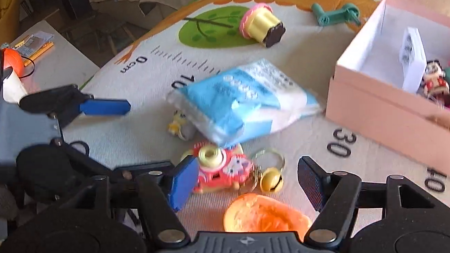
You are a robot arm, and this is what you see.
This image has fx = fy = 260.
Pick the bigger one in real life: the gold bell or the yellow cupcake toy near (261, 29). yellow cupcake toy
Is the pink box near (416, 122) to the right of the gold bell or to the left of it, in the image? right
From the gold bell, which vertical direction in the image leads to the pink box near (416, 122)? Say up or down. up
